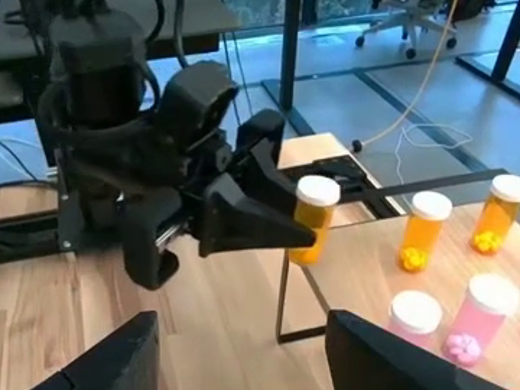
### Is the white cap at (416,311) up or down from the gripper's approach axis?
Move the gripper down.

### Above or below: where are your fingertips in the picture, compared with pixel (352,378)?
The fingertips appear above pixel (352,378) in the picture.

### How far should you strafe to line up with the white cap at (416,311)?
Probably 10.8 centimeters right.

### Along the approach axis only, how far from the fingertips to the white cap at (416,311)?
About 13.7 centimeters along the axis.

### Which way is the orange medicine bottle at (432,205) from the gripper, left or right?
Right, judging by the image.

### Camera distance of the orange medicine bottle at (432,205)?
I'd estimate 33.2 centimeters.

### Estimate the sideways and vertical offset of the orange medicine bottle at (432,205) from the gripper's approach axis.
Shift 15.0 centimeters right and 3.3 centimeters down.

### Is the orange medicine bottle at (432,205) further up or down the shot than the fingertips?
In the shot, the orange medicine bottle at (432,205) appears further up.

